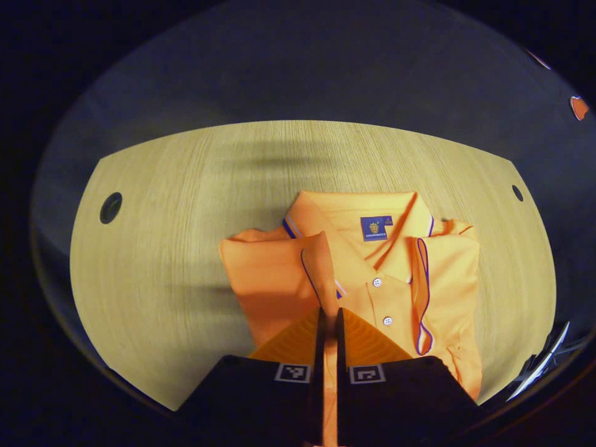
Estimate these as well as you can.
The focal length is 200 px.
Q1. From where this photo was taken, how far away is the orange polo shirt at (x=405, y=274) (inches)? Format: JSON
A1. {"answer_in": 7.1}

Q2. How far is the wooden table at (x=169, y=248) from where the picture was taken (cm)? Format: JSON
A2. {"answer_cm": 19.6}

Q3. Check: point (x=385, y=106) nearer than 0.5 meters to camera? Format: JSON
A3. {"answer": true}

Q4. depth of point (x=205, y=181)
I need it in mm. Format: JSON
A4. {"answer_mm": 238}

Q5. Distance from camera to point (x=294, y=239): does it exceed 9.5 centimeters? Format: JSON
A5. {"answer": true}

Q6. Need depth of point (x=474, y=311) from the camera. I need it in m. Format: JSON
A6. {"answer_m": 0.159}

